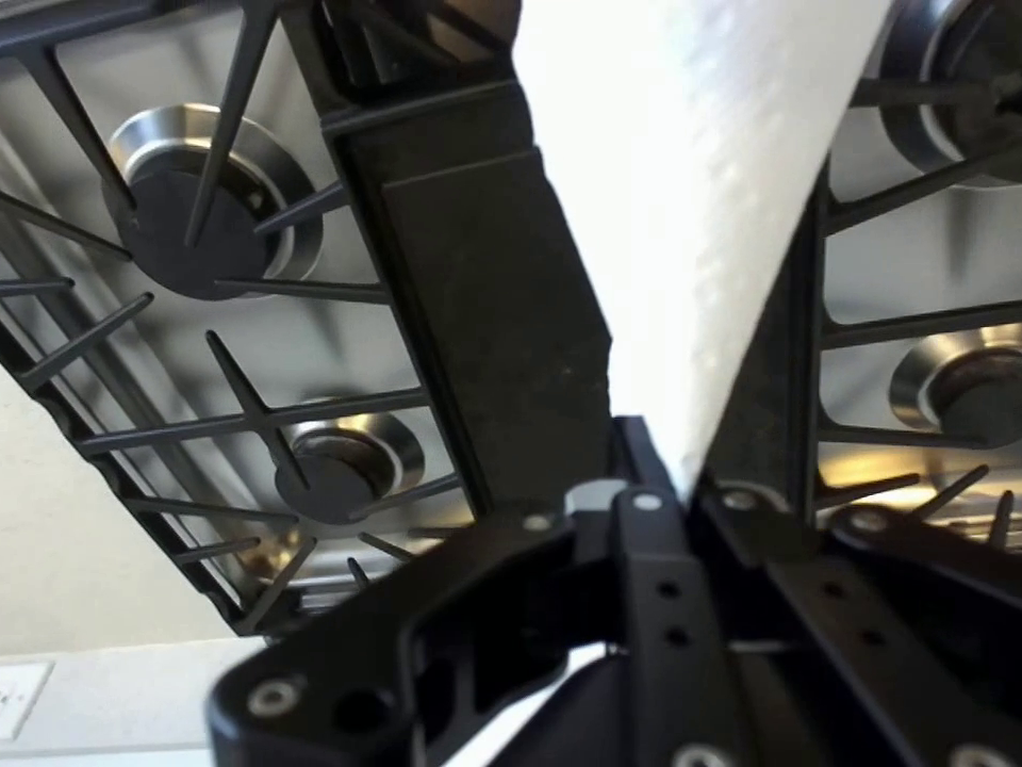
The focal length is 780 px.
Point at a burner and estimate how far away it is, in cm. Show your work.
Location: (161, 142)
Edge pixels: (117, 225), (303, 171)
Span in pixels = √((303 − 117)² + (225 − 171)²) = 194 px
Physical span ≈ 11.0 cm
Depth = focal length × physical span / span in pixels = 780 × 11.0 / 194 = 44.2 cm
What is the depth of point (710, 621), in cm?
9.1
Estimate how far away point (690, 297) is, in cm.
13.6
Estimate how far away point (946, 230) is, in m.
0.482
